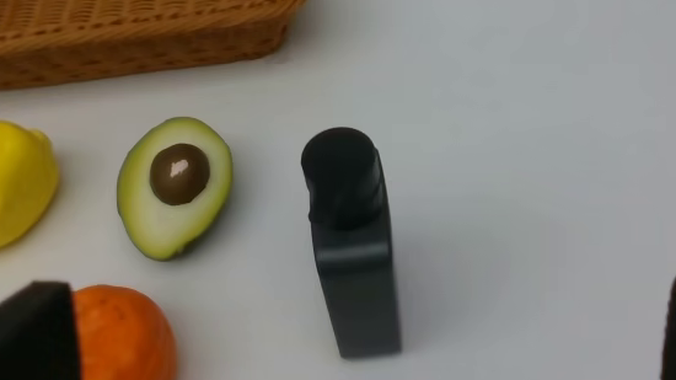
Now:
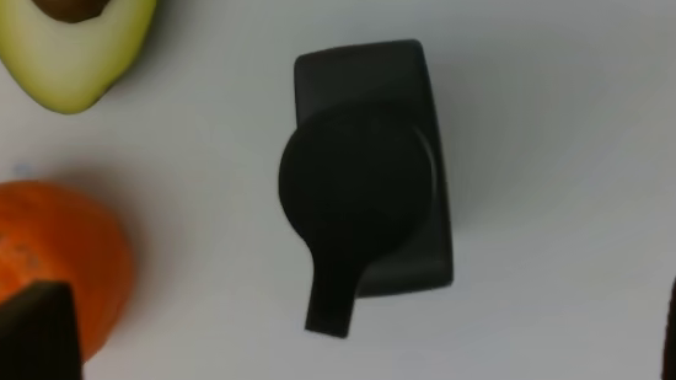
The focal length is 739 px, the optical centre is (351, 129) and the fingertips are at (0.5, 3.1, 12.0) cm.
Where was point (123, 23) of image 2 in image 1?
[202, 208]
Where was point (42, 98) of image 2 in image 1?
[142, 250]
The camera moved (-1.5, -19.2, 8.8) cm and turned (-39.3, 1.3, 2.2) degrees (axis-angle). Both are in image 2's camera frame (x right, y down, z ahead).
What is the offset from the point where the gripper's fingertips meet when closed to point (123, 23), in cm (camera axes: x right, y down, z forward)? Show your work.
In image 1: (202, 208)
Lens distortion: small
Without the rotation = (202, 208) rotated by (39.3, -1.3, -2.2) degrees = (147, -348)
Shift in y = -348 - 23 = -371 px
Pixels from centre = -348 - 129 = -477 px
Depth = (focal length * move down - pixels from centre * move ahead) / shift = (739 * (-19.2) - (-477) * 8.8) / (-371) = (-14188.8 - (-4197.6)) / (-371) = -9991.2 / (-371) = 26.9 cm
Right of the camera = (x - centre x) * depth / focal length = (123 - 351) * 26.9 / 739 = -8.3 cm
Down from the camera = (y - centre y) * depth / focal length = (23 - 129) * 26.9 / 739 = -3.9 cm
From the fingertips = (right, down, depth) - fingertips = (-8.3, -3.9, 26.9) - (0.5, 3.1, 12.0) = (-8.8, -7.0, 14.9) cm
Between the fingers? no
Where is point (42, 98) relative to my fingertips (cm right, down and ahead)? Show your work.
In image 1: (142, 250)
Lens distortion: small
Without the rotation = (142, 250) rotated by (39.3, -1.3, -2.2) degrees = (88, -288)
Shift in y = -288 - 98 = -386 px
Pixels from centre = -288 - 129 = -417 px
Depth = (focal length * move down - pixels from centre * move ahead) / shift = (739 * (-19.2) - (-417) * 8.8) / (-386) = (-14188.8 - (-3669.6)) / (-386) = -10519.2 / (-386) = 27.3 cm
Right of the camera = (x - centre x) * depth / focal length = (42 - 351) * 27.3 / 739 = -11.4 cm
Down from the camera = (y - centre y) * depth / focal length = (98 - 129) * 27.3 / 739 = -1.1 cm
From the fingertips = (right, down, depth) - fingertips = (-11.4, -1.1, 27.3) - (0.5, 3.1, 12.0) = (-11.9, -4.2, 15.3) cm
Between the fingers? no
